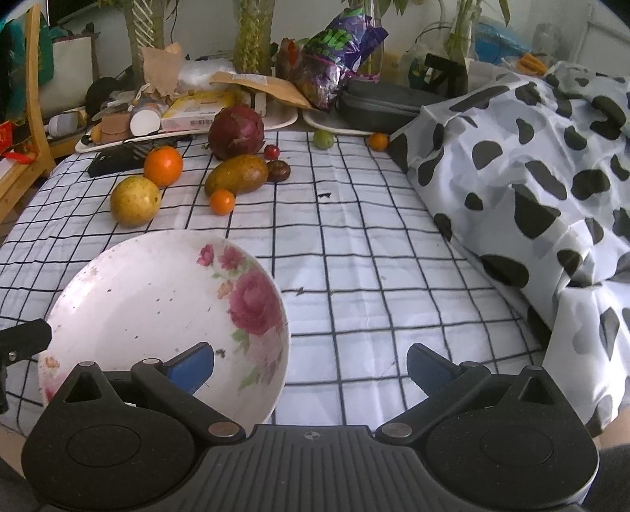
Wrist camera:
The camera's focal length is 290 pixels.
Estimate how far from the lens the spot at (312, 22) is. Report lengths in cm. Depth: 73.3 cm.
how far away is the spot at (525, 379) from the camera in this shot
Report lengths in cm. Roughly 6.8 cm.
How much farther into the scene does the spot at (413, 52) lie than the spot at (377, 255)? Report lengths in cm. That's about 18.9 cm.
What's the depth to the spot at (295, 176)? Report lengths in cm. 35.0 cm, roughly.
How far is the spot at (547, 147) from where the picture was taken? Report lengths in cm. Maybe 29.0 cm.
